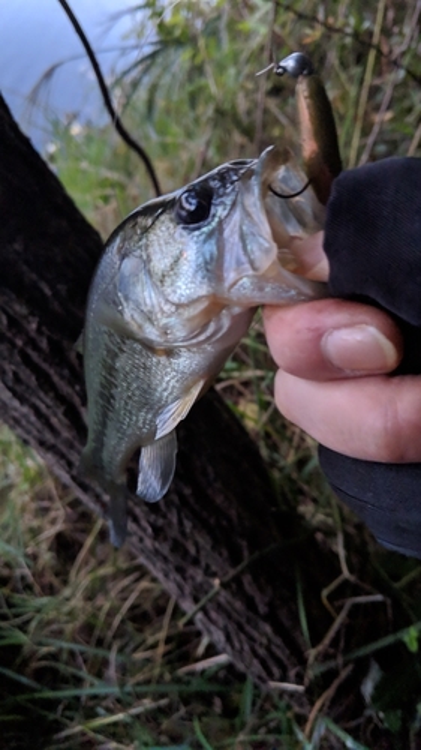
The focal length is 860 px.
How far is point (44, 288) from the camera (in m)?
0.274
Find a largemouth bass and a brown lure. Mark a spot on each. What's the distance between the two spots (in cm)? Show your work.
Largemouth bass: pixel (185, 309), depth ~ 21.0 cm
Brown lure: pixel (313, 123), depth ~ 18.7 cm
Difference in the image plane ~ 4.8 cm
Depth difference = 21.0 - 18.7 = 2.3 cm
Total distance = sqrt(difference in the image plane**2 + depth difference**2) = sqrt(4.8**2 + 2.3**2) = 5.3 cm
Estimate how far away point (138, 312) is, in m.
0.225
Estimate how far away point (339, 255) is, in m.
0.178
